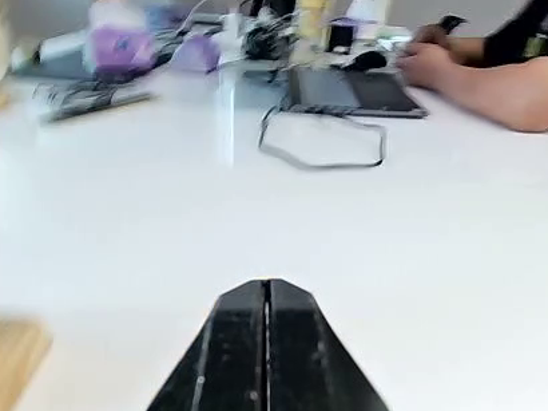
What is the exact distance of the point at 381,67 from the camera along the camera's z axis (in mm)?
1093

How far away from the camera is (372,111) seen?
2.408 feet

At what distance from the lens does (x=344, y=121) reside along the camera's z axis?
2.312 ft

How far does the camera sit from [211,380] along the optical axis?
0.197 feet

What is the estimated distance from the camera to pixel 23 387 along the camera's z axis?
218 mm

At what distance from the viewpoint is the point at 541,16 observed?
861 mm

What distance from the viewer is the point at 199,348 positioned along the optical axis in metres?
0.067

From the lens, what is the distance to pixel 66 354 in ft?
0.798

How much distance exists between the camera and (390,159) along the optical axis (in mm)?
561

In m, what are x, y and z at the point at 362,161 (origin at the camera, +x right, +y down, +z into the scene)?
(0.118, -0.057, 0.551)
